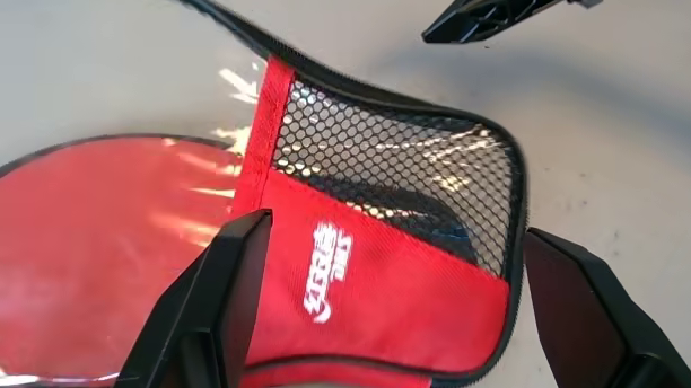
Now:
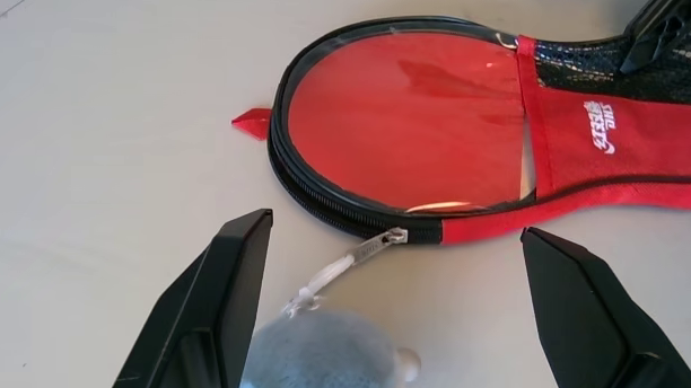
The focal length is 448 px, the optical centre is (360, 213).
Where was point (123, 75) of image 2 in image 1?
out of view
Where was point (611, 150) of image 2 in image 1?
[325, 316]
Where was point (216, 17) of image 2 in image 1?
out of view
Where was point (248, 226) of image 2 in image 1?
on the gripper
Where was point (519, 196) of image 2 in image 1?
hidden
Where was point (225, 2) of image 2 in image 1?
out of view
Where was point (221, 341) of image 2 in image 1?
on the gripper
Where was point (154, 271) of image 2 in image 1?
out of view
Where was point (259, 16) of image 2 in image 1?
[22, 91]
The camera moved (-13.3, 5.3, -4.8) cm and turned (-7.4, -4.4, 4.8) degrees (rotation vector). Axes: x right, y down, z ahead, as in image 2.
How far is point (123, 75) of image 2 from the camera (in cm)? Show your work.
Match in image 1: out of view, so can't triangulate
Depth ≈ 32.2 cm
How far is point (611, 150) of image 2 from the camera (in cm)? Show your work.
Match in image 1: (325, 316)
Lens distortion: small
With the camera's turn undone = (325, 316) rotated by (7.4, 4.4, -4.8) degrees = (366, 257)
Parallax in x = 366 − 611 = -245 px
Pixels from centre = 366 − 360 = 6 px
Depth = (focal length × move right − pixels from centre × move ahead) / parallax = (448 × (-13.3) − 6 × (-4.8)) / (-245) = (-5958.4 − (-28.8)) / (-245) = -5929.6 / (-245) = 24.2 cm
